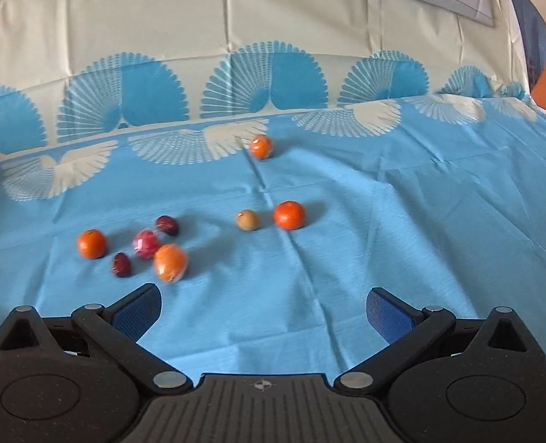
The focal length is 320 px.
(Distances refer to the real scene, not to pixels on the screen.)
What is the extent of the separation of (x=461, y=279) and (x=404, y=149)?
287 mm

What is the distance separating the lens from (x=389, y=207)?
0.389 meters

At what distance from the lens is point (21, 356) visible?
52 millimetres

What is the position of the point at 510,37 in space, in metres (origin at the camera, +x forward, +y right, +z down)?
(0.700, 0.801, -0.607)

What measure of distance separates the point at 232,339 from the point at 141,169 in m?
0.347

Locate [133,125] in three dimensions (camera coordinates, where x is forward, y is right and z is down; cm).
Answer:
(56.1, -27.4, -18.8)

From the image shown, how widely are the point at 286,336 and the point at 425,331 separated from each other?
203mm

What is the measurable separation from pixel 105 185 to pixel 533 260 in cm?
63.5

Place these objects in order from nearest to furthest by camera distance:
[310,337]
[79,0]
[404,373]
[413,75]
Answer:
[404,373]
[310,337]
[79,0]
[413,75]

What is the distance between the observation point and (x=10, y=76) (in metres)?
0.417

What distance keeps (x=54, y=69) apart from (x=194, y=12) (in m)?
0.295

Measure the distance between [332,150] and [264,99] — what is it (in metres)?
0.207

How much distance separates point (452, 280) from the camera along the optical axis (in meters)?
0.292

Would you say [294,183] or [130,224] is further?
[294,183]

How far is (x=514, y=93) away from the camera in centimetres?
79.0

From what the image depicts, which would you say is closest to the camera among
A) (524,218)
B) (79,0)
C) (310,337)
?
(310,337)

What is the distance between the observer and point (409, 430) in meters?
0.042

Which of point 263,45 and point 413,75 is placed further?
point 413,75

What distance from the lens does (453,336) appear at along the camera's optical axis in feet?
0.260

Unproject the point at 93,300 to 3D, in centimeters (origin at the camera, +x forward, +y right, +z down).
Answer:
(29.2, -19.0, 8.5)

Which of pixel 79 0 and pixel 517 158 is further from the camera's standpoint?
pixel 517 158

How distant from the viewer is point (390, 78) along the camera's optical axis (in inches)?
26.12

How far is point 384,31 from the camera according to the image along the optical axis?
1.997 feet
